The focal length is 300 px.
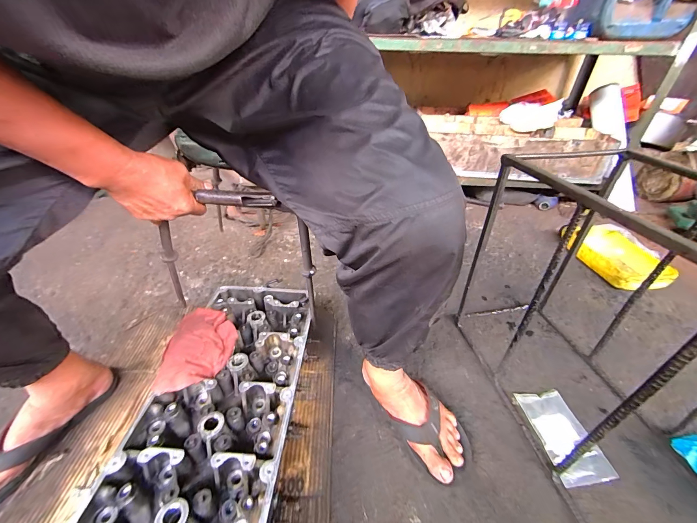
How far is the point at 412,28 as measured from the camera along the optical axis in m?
1.011

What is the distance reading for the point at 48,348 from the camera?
444 mm

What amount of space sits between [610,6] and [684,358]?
106.4 cm

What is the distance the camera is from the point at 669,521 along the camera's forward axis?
45.4cm

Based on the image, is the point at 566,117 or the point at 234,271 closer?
the point at 234,271

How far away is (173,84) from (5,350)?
402mm

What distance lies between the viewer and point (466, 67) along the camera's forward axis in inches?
56.19

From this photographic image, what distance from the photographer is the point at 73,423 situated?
533mm

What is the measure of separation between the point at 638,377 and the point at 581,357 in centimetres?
9.8

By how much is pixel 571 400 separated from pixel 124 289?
111.3 centimetres

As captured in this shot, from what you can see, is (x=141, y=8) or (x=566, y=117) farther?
(x=566, y=117)

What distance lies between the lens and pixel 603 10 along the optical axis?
859mm

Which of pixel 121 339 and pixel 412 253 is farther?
pixel 121 339

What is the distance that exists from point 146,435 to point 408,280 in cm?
44.1

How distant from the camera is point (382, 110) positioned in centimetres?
26.3

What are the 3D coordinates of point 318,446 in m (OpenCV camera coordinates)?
(-0.051, 0.318, 0.515)

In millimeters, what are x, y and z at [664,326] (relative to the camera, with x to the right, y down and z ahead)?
(816, 168, 772)

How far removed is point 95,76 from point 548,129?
4.445 ft

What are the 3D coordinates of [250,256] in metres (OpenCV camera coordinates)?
(-0.316, -0.016, 0.969)

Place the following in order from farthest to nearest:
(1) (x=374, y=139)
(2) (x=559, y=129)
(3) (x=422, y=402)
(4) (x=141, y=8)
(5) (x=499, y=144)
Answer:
(2) (x=559, y=129) → (5) (x=499, y=144) → (3) (x=422, y=402) → (1) (x=374, y=139) → (4) (x=141, y=8)

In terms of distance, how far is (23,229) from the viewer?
333 mm

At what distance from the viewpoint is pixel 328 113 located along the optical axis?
0.884 ft

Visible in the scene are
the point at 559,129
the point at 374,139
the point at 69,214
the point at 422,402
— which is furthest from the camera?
the point at 559,129
